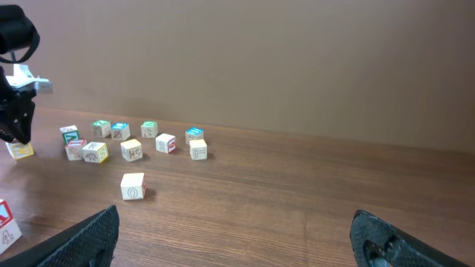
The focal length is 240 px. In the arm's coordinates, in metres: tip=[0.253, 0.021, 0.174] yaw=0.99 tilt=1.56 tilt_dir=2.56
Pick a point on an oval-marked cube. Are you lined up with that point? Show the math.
Oval-marked cube: at (132, 184)
Spot straight below the gripper: below the image
Error right in the image ≈ -0.144 m
Error up in the image ≈ 0.221 m
Image right, in the arm's axes = (cos(yaw), sin(yaw)) = (cos(0.99), sin(0.99)) = (0.549, 0.836)
Image up, in the arm's axes = (-sin(yaw), cos(yaw)) = (-0.836, 0.549)
Move = error right × image right + error up × image up = -0.144 × (0.549, 0.836) + 0.221 × (-0.836, 0.549) = (-0.264, 0.001) m
Target = tip + move = (0.253, 0.021) + (-0.264, 0.001) = (-0.011, 0.022) m
Distance to move = √((-0.264)² + 0.001²) = 0.264 m
Lined up (within 0.02 m)? 0.264 ≥ 0.02, so no
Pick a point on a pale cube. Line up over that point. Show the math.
Pale cube: at (198, 147)
Spot straight below the gripper: below the image
Error right in the image ≈ -0.063 m
Error up in the image ≈ 0.352 m
Image right, in the arm's axes = (cos(yaw), sin(yaw)) = (cos(0.99), sin(0.99)) = (0.549, 0.836)
Image up, in the arm's axes = (-sin(yaw), cos(yaw)) = (-0.836, 0.549)
Move = error right × image right + error up × image up = -0.063 × (0.549, 0.836) + 0.352 × (-0.836, 0.549) = (-0.329, 0.141) m
Target = tip + move = (0.253, 0.021) + (-0.329, 0.141) = (-0.076, 0.162) m
Distance to move = √((-0.329)² + 0.141²) = 0.358 m
Lined up already (within 0.02 m)? 0.358 ≥ 0.02, so no
